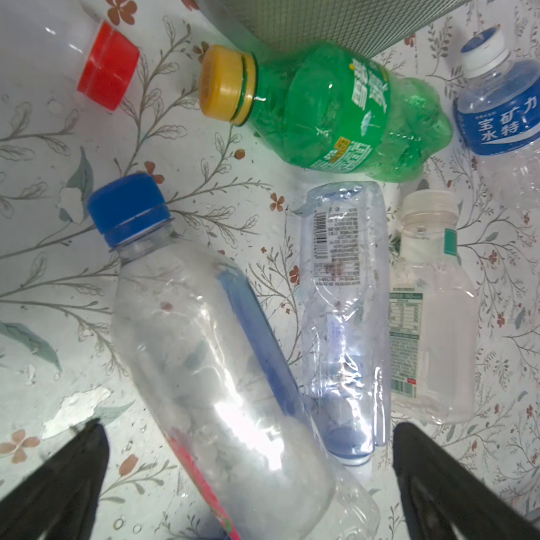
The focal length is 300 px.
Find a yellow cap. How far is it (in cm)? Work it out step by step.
Position in the image: (221, 81)
Edges: (199, 78), (255, 92)
Size in the image = sqrt((255 - 199)^2 + (92 - 78)^2) = 58 px
Actual size: about 2.8 cm
Distance from the camera = focal length * actual size / size in the image = 300 * 2.8 / 58 = 14.5 cm
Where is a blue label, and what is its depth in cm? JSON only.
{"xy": [502, 124], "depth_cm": 25.7}
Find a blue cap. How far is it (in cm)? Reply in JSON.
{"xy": [127, 206], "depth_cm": 12.0}
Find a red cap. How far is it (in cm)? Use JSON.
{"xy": [108, 65], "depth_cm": 13.0}
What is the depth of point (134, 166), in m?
0.160
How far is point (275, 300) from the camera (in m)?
0.204
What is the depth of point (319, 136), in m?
0.158
